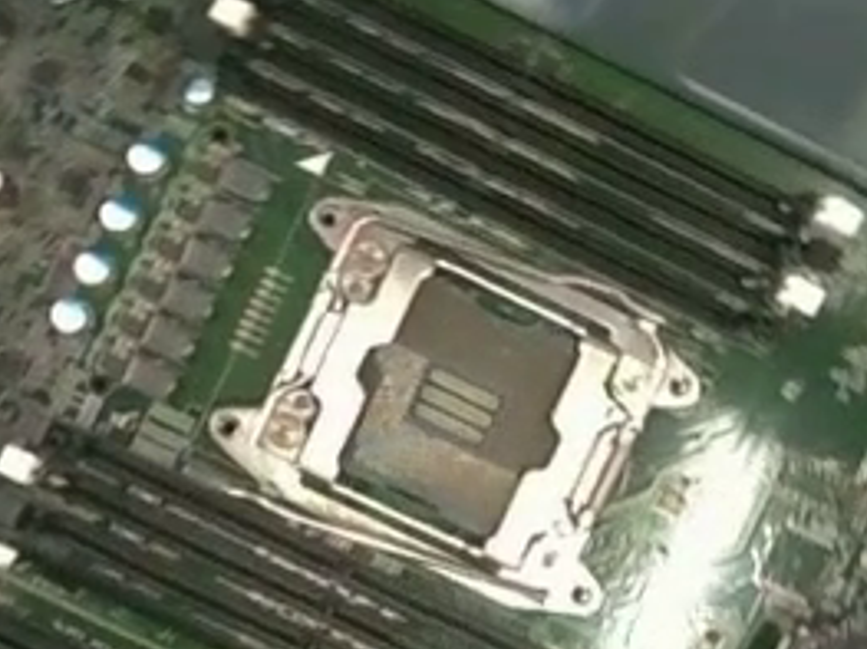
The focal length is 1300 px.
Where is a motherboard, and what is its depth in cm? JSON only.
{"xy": [331, 433], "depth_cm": 31.1}
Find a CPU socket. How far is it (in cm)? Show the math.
Pixel: (463, 400)
Opposite edges: (392, 552), (517, 261)
Size in the image = sqrt((517 - 392)**2 + (552 - 261)**2) = 317 px
Real size ~ 7.7 cm
Depth = focal length * real size / size in the image = 1300 * 7.7 / 317 = 31.6 cm
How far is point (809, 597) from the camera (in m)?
0.322
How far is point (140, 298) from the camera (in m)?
0.316
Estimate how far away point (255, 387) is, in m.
0.318
